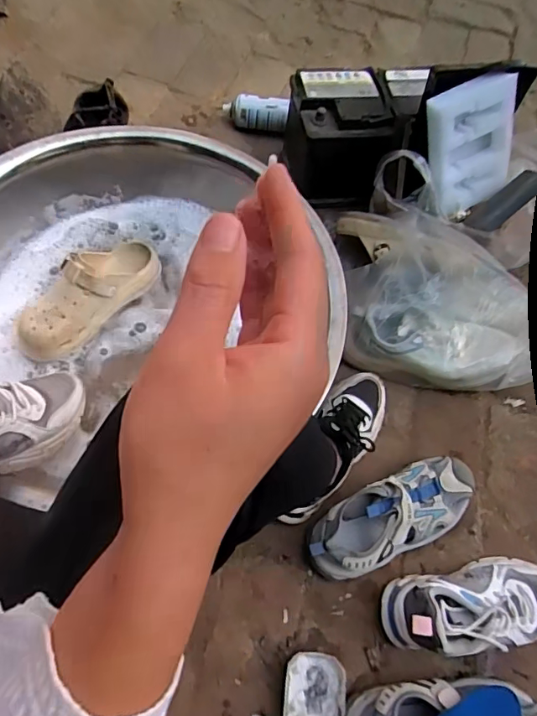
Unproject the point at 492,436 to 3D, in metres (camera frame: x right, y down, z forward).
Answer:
(0.359, 0.126, 0.794)

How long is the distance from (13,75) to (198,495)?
890mm

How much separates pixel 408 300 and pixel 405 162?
0.222m

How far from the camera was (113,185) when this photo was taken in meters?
0.862

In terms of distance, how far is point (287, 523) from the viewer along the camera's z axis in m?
0.715

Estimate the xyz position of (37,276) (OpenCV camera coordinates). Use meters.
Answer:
(-0.380, -0.134, 0.812)

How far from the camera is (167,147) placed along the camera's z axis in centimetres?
81.7

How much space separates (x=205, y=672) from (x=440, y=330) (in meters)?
0.588

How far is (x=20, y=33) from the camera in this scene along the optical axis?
44.36 inches

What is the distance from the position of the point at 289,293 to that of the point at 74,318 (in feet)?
2.028

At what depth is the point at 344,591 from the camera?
27.05 inches

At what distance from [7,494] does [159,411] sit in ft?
1.644

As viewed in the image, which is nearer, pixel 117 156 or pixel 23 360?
pixel 23 360

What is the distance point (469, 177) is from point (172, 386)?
0.785 metres

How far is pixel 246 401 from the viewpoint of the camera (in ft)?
0.555

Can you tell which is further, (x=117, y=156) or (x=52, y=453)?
(x=117, y=156)

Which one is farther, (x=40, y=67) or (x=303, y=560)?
(x=40, y=67)

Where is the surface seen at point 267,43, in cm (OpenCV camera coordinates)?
(-0.3, -71.6, 112.4)

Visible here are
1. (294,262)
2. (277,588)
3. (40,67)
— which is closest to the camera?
(294,262)

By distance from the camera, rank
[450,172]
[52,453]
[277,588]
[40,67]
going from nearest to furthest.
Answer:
[52,453]
[277,588]
[450,172]
[40,67]

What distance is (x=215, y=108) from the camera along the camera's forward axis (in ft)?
3.408

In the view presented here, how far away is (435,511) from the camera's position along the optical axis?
696 mm

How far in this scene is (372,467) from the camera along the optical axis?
0.762m
